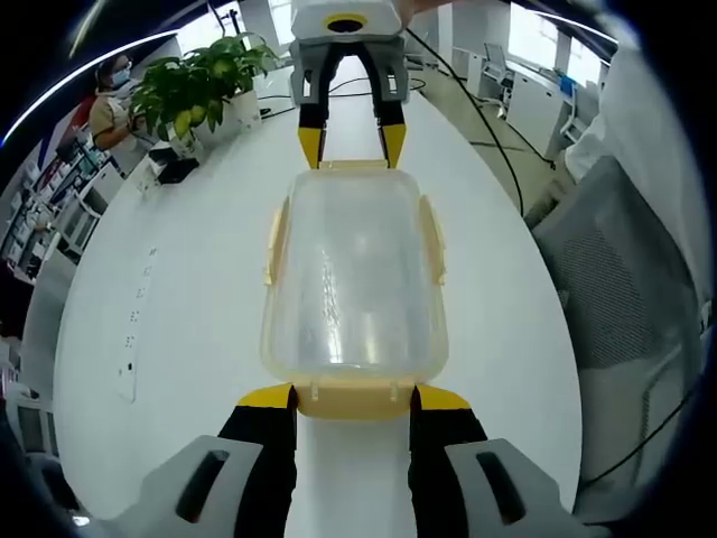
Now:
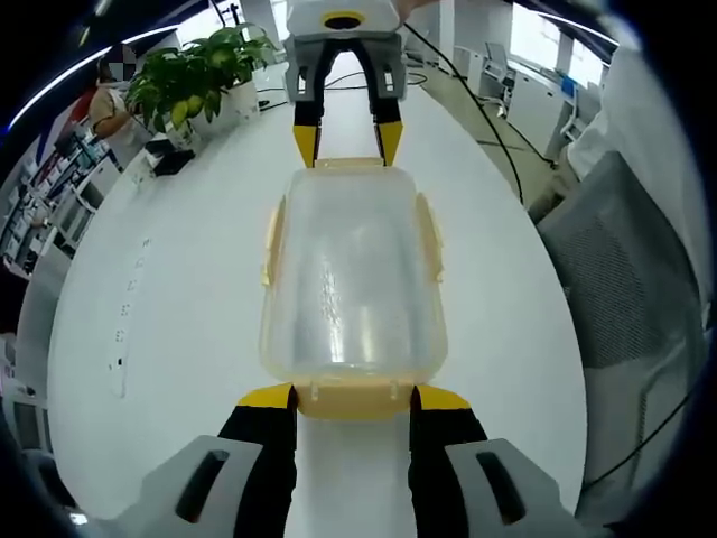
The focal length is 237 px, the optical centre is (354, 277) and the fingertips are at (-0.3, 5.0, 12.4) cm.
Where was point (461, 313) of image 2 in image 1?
[460, 317]
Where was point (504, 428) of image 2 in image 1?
[504, 428]
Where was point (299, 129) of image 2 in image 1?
[304, 131]
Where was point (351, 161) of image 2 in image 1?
[355, 163]
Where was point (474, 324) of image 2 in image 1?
[473, 328]
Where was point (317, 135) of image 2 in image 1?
[322, 137]
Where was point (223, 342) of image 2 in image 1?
[228, 348]
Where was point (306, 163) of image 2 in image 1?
[310, 164]
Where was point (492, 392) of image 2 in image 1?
[491, 394]
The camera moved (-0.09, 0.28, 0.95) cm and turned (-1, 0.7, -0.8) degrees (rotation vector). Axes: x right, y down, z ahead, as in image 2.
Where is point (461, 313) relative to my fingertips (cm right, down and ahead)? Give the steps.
Same point in image 1: (460, 317)
Lens distortion: small
With the camera's turn undone = (460, 317) rotated by (1, -0.7, 0.8) degrees = (456, 314)
Disparity in x = 456 − 461 = -5 px, too small to triangulate
Depth ≈ 20.4 cm
Right of the camera ≈ 10.0 cm
Down from the camera ≈ 3.3 cm
From the fingertips = (right, down, depth) − fingertips = (10.0, 3.3, 20.4) − (-0.3, 5.0, 12.4) = (10.3, -1.7, 8.0) cm
Between the fingers? no
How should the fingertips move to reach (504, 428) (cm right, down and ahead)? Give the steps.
Same point in image 1: (504, 428)
Lens distortion: too large to triangulate
Depth ≈ 14.8 cm
Right of the camera ≈ 13.5 cm
Down from the camera ≈ 13.6 cm
From the fingertips = (right, down, depth) − fingertips = (13.5, 13.6, 14.8) − (-0.3, 5.0, 12.4) = (13.8, 8.6, 2.4) cm
Between the fingers? no
